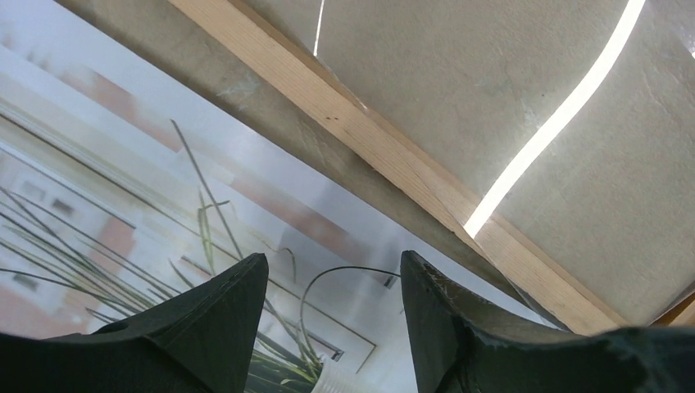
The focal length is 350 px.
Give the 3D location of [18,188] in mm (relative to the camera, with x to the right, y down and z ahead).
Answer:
(-155, -5, 162)

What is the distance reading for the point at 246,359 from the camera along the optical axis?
0.116 m

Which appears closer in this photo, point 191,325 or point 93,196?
point 191,325

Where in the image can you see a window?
[123, 188]

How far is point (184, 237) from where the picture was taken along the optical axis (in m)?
0.165

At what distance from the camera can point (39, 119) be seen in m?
0.157

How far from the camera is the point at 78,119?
0.157 meters

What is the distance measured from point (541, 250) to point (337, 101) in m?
0.119

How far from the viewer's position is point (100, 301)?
170 mm

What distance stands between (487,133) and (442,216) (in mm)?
46

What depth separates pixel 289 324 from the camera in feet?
0.560

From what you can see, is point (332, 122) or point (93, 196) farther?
point (93, 196)

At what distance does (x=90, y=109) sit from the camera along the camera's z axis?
15.6 cm

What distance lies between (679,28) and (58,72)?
27.2cm

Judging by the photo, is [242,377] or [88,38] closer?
[242,377]

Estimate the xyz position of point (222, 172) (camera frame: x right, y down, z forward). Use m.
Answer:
(-0.059, -0.013, 0.160)

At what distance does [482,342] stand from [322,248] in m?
0.110

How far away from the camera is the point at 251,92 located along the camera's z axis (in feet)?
0.518
